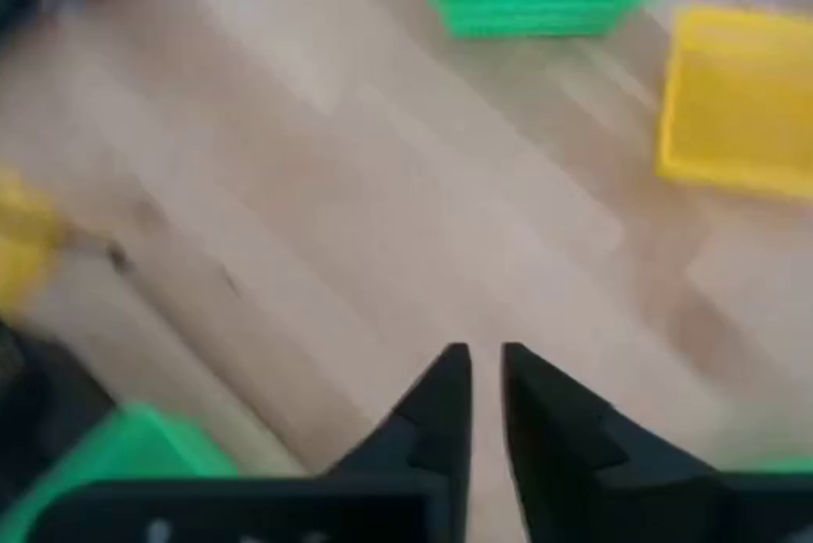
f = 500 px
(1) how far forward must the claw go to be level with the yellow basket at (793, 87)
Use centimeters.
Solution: Roughly 29.9cm.
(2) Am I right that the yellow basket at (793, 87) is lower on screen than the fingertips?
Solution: No.
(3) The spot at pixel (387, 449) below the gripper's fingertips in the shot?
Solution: Yes.
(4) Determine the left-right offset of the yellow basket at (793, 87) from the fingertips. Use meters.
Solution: Right by 0.251m.
